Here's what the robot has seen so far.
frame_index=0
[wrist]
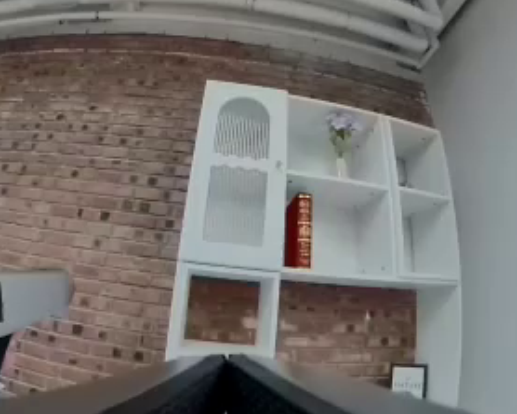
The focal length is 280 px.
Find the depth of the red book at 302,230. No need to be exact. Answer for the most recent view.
93 centimeters
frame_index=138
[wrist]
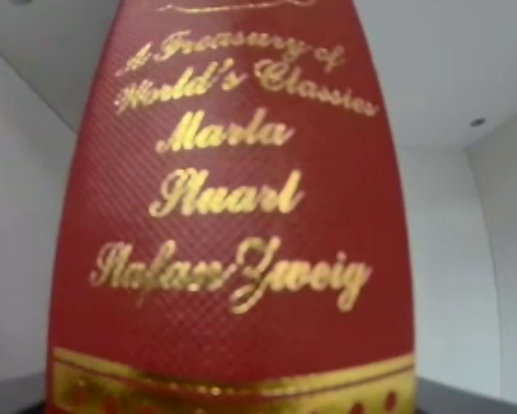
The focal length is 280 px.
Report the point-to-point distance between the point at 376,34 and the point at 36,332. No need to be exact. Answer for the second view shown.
24 centimeters
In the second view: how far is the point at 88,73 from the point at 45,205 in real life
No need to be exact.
8 centimeters
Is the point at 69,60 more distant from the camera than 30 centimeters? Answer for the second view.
no
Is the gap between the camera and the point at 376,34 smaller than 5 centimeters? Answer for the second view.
no
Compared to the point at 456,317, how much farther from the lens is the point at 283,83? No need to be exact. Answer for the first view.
55 centimeters
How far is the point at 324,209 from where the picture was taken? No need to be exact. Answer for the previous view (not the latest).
113 centimeters
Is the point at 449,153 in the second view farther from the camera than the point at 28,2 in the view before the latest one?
no
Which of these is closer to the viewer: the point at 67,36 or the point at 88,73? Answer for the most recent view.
the point at 67,36
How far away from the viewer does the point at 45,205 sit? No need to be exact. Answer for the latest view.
14 centimeters
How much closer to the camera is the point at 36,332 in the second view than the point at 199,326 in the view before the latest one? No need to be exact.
86 centimeters
